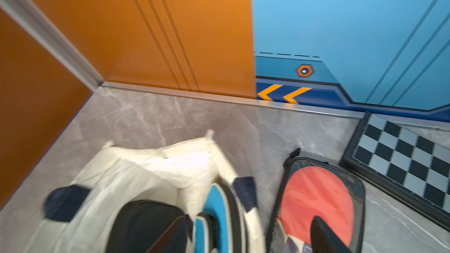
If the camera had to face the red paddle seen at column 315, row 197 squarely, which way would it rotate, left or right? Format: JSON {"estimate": "right"}
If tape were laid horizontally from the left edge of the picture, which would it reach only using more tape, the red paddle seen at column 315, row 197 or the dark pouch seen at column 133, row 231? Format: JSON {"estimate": "the red paddle"}
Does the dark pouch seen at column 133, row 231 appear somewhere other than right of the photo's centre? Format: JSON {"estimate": "yes"}
